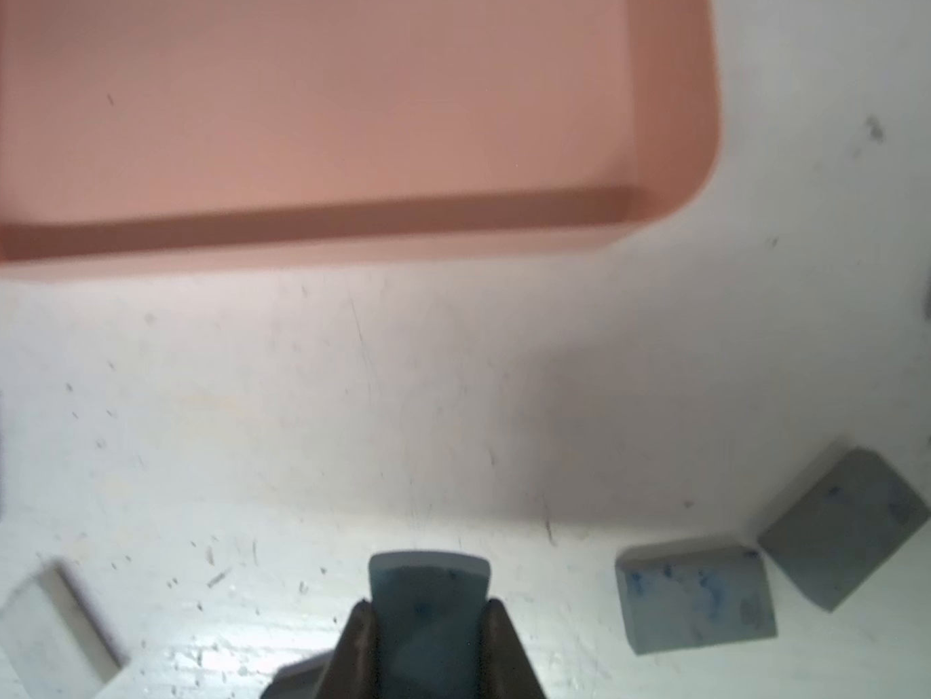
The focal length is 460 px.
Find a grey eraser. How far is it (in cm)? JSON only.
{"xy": [845, 528], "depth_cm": 14.4}
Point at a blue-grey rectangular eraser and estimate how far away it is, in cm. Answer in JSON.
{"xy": [696, 598], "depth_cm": 14.6}
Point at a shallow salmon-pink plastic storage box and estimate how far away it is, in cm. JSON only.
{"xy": [248, 111], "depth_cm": 17.9}
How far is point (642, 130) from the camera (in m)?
0.163
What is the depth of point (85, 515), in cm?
17.5
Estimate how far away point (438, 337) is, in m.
0.169
